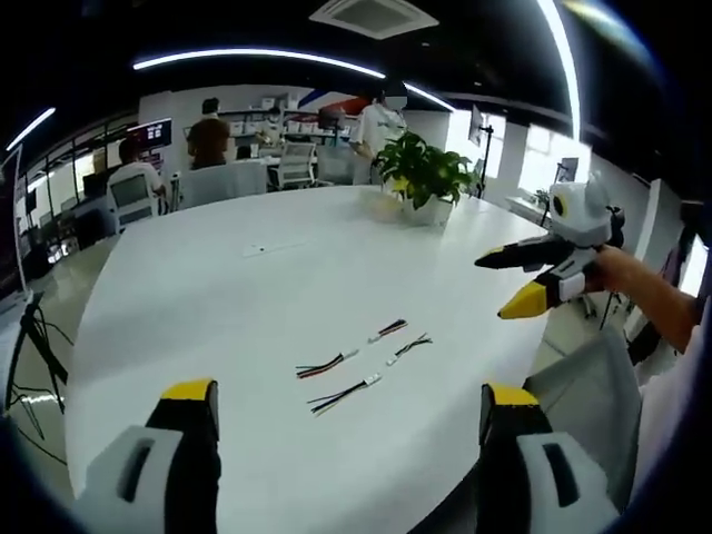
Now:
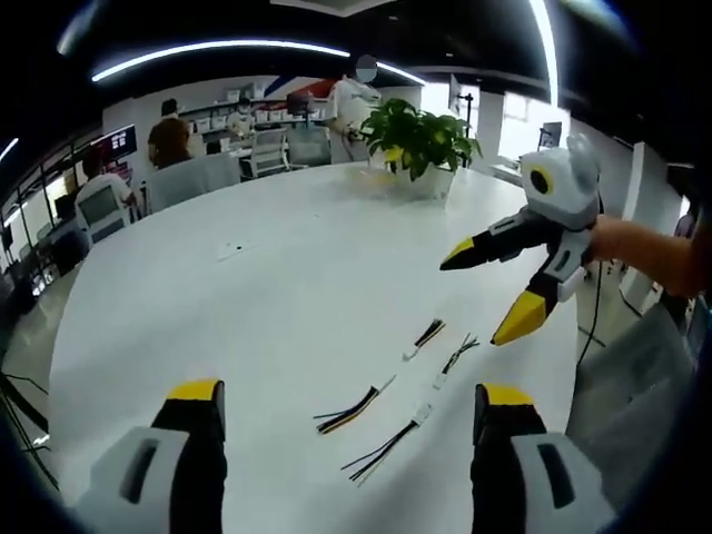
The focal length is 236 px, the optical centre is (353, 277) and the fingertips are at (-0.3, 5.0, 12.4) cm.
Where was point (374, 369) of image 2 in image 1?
[343, 340]
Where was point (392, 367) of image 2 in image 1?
[357, 344]
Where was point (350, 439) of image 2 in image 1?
[317, 385]
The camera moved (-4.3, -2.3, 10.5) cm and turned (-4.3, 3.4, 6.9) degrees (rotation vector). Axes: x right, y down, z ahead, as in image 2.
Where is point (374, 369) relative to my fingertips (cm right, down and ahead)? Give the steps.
In image 1: (343, 340)
Lens distortion: too large to triangulate
Depth by eye ≈ 23.1 cm
Right of the camera ≈ 2.2 cm
Down from the camera ≈ 9.6 cm
From the fingertips = (right, down, depth) - fingertips = (2.2, 9.6, 23.1) - (-0.3, 5.0, 12.4) = (2.5, 4.6, 10.7) cm
Would the fingertips close on that exact spot? no
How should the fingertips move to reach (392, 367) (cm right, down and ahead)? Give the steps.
In image 1: (357, 344)
Lens distortion: small
With the camera's turn undone = (357, 344) rotated by (4.3, -3.4, -6.9) degrees = (350, 325)
Disparity in x = 350 - 392 = -42 px
Pixels from centre = 350 - 353 = -3 px
Depth = (focal length · move right - pixels from centre · move ahead) / disparity = (236 · (-4.3) - (-3) · 10.5) / (-42) = (-1014.8 - (-31.5)) / (-42) = -983.3 / (-42) = 23.4 cm
Right of the camera ≈ 4.1 cm
Down from the camera ≈ 9.5 cm
From the fingertips = (right, down, depth) - fingertips = (4.1, 9.5, 23.4) - (-0.3, 5.0, 12.4) = (4.4, 4.5, 11.0) cm
Would the fingertips close on that exact spot? no
